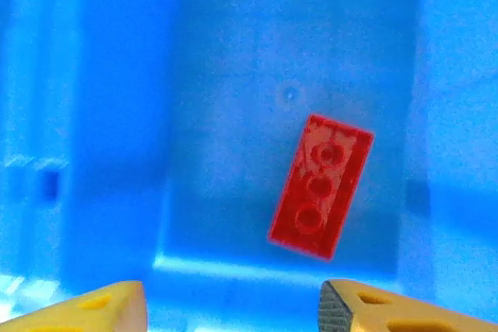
Question: Estimate how far the red lego located at 331,155 sits to the left or right of the gripper tips. Give it in millimetres.
Answer: right 48

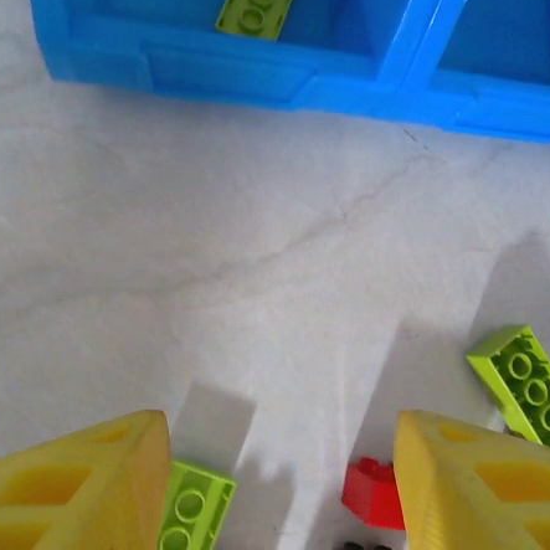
Question: Estimate how far the red lego located at 371,497 sits to the left or right of the gripper tips. Give it in millimetres.
Answer: right 41

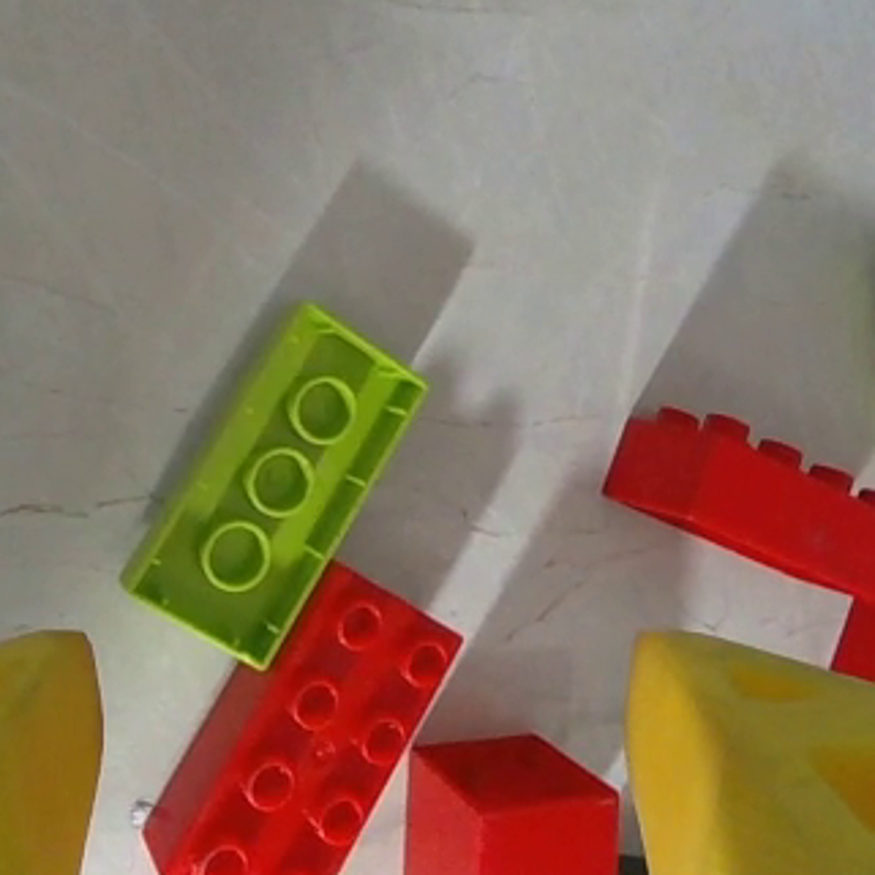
Question: Estimate how far the red lego located at 273,789 sits to the left or right of the gripper tips. Give it in millimetres.
Answer: left 15

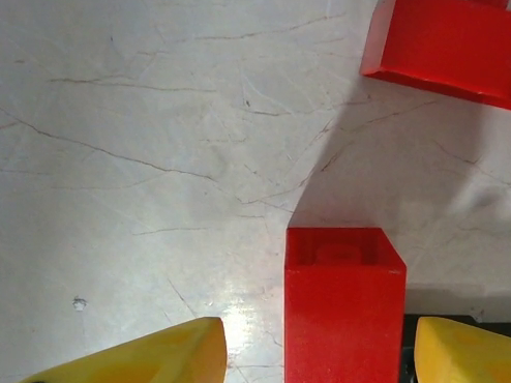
Question: Estimate how far the red lego located at 344,281 sits to the left or right of the gripper tips. Give it in millimetres.
Answer: right 6

